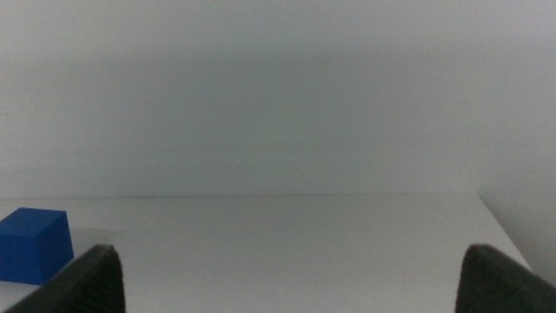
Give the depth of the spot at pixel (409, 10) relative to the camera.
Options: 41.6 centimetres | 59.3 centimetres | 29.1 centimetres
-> 59.3 centimetres
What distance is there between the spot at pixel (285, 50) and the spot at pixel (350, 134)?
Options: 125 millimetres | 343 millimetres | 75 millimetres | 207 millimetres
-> 125 millimetres
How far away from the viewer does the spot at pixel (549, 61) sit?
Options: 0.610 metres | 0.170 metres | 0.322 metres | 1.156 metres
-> 0.610 metres
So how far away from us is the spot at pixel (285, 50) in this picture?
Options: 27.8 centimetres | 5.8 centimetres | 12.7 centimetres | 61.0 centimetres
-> 61.0 centimetres
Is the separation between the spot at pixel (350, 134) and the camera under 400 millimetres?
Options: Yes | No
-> No
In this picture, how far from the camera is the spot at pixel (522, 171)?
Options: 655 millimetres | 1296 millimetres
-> 655 millimetres
